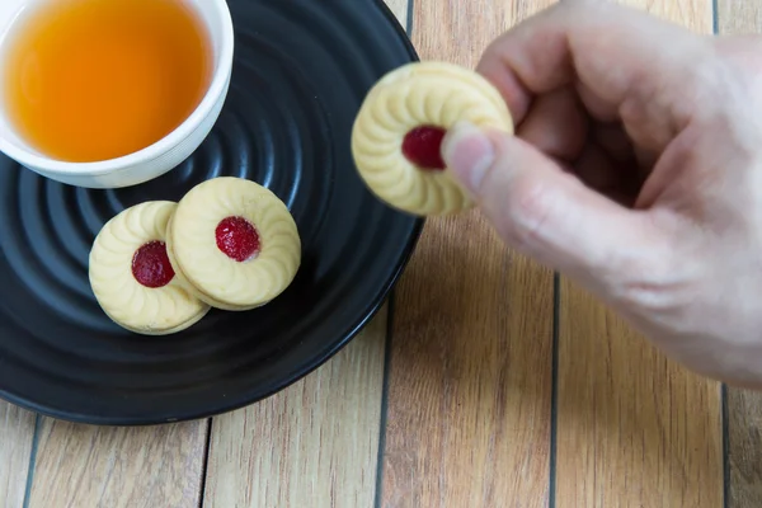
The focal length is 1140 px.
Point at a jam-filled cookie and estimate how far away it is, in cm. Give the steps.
Pixel: (421, 133)
Endpoints: (382, 198), (461, 67)
Span in the image = √((461 − 382)² + (198 − 67)²) = 153 px
Physical span ≈ 4.3 cm
Depth = focal length × physical span / span in the image = 1140 × 4.3 / 153 = 32.0 cm
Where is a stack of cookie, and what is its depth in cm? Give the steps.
Pixel: (193, 255)
Endpoints: (92, 286), (295, 225)
Span in the image = √((295 − 92)² + (286 − 225)²) = 212 px
Physical span ≈ 6.9 cm
Depth = focal length × physical span / span in the image = 1140 × 6.9 / 212 = 37.1 cm
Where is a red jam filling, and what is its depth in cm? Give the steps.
Pixel: (238, 239)
Endpoints: (222, 220), (252, 257)
Span in the image = √((252 − 222)² + (257 − 220)²) = 48 px
Physical span ≈ 1.5 cm
Depth = focal length × physical span / span in the image = 1140 × 1.5 / 48 = 35.6 cm
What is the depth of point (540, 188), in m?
0.296
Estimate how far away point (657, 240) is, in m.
0.308
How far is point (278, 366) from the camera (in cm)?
35.6
